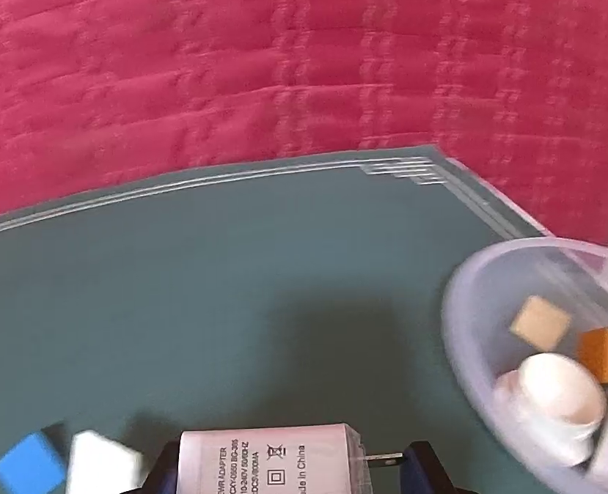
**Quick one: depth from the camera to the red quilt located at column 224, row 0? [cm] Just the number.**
40.8

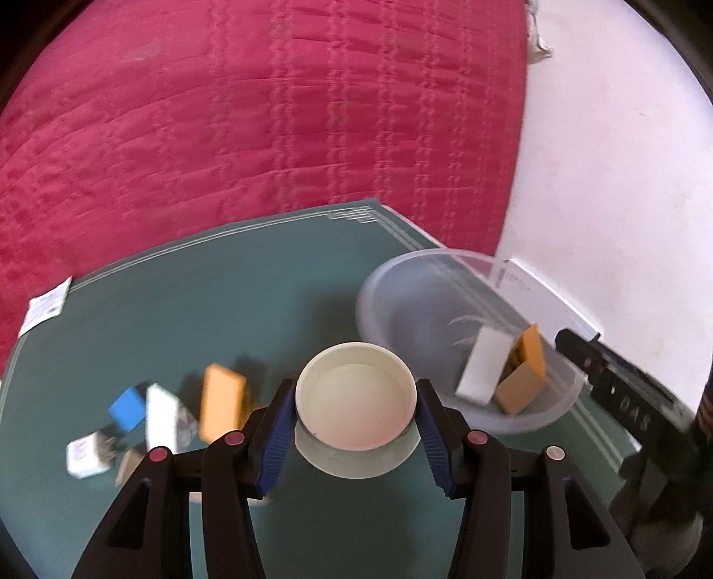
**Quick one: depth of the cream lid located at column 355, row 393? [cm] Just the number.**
11.2

